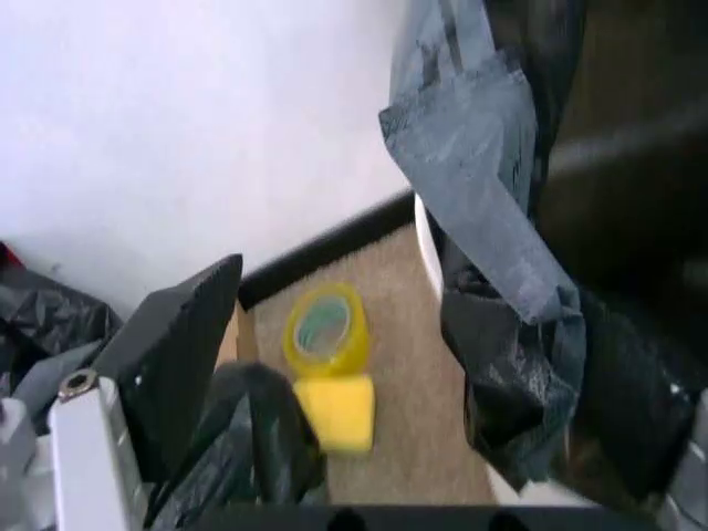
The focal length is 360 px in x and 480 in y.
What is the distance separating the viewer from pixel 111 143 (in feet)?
1.534

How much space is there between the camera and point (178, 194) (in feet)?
1.698

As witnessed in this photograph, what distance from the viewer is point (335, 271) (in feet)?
2.009

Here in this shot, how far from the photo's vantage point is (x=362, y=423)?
1.400ft

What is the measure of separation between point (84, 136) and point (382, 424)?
0.471m

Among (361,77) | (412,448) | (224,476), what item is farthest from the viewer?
(361,77)

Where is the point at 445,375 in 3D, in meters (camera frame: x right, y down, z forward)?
(0.117, 0.101, 0.453)

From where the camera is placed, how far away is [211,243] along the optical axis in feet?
1.859

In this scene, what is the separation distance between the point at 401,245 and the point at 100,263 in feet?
1.552

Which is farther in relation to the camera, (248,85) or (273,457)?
(248,85)

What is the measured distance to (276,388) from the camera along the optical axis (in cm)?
38.4

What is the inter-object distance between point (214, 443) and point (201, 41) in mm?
351

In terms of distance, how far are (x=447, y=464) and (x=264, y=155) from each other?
38.7cm

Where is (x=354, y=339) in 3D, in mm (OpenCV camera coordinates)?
(2, 71, 486)

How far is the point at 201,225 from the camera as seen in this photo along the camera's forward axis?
1.799 ft

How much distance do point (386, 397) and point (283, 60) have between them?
35.4 centimetres

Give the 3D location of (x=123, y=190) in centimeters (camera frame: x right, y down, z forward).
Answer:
(-32.3, -8.3, 49.9)

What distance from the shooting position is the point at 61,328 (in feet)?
1.604

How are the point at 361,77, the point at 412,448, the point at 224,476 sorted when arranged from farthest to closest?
1. the point at 361,77
2. the point at 412,448
3. the point at 224,476

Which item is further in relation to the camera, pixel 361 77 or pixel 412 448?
pixel 361 77

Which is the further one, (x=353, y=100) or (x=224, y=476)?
(x=353, y=100)

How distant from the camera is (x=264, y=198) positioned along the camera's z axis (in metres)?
0.549

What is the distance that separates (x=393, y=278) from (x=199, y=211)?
0.306 metres
